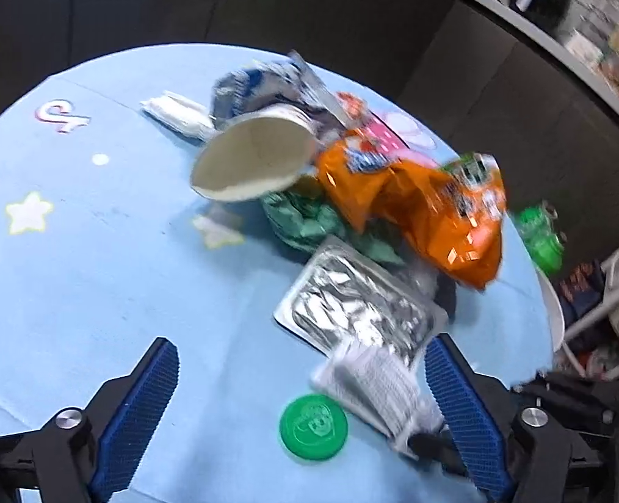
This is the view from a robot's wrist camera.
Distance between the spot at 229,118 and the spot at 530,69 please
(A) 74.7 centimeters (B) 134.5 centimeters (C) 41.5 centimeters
B
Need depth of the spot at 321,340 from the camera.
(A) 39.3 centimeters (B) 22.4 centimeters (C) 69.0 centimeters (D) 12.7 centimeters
B
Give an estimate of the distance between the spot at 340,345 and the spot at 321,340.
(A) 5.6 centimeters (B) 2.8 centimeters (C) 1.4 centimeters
C
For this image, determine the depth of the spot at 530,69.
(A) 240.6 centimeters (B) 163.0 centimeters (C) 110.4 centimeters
C
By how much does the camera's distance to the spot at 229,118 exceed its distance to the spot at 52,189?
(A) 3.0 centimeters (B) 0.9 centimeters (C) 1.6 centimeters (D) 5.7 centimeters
D
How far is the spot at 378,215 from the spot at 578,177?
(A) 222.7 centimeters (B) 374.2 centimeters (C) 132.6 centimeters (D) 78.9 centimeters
C
